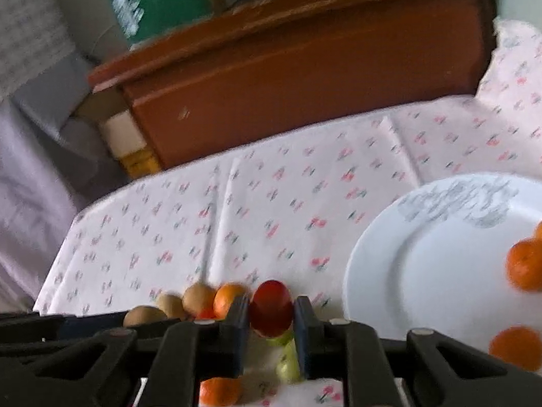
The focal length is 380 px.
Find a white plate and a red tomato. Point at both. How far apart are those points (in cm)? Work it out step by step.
White plate: at (429, 262), depth ≈ 26.1 cm
Red tomato: at (269, 308), depth ≈ 13.5 cm
Difference across the image ≈ 11.7 cm
Depth difference = 26.1 - 13.5 = 12.6 cm
Straight-line distance = sqrt(difference across the image^2 + depth difference^2) = sqrt(11.7^2 + 12.6^2) = 17.2 cm
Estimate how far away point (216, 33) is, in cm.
37.2
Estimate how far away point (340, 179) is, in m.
0.37
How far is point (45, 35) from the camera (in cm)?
57.1
